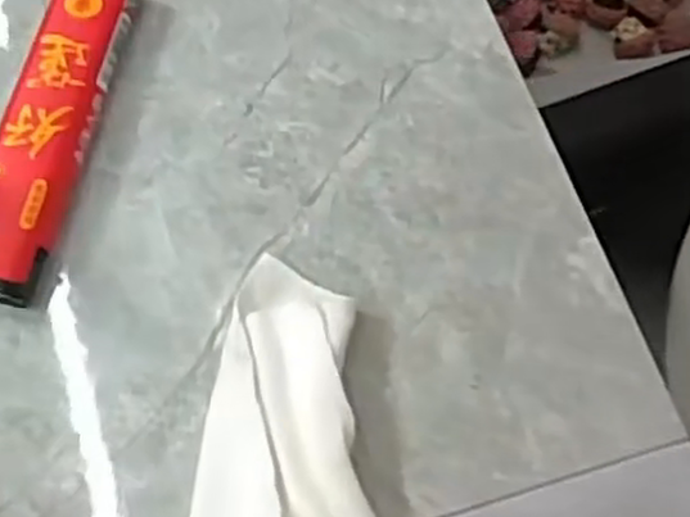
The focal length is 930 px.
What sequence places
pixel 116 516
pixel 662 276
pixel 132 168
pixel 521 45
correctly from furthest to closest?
pixel 521 45
pixel 662 276
pixel 132 168
pixel 116 516

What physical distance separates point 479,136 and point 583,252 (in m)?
0.03

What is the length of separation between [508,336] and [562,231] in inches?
1.01

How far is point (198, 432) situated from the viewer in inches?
7.06

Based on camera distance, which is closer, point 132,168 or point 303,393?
point 303,393

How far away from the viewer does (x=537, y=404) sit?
0.605 ft

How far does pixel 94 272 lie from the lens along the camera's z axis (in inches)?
7.46

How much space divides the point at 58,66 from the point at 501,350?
109mm

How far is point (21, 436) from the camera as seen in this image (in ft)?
0.58

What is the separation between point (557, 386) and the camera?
0.612 ft

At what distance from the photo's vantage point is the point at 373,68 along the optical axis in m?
0.21

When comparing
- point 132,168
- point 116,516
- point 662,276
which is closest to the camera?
point 116,516

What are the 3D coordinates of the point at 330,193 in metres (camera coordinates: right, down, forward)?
(-0.003, -0.014, 0.198)

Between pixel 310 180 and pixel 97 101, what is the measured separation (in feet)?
0.16

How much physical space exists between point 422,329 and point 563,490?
1.57 inches

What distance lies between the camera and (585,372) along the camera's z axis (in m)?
0.19

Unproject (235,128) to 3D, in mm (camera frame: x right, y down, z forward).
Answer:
(-24, -28, 202)

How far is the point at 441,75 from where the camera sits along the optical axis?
0.686 feet

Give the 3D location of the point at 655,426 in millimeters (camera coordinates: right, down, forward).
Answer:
(59, 32, 185)

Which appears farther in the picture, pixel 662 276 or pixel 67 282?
pixel 662 276

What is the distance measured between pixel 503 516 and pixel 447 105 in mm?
87

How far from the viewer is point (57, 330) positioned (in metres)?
0.18

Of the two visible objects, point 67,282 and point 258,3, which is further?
point 258,3
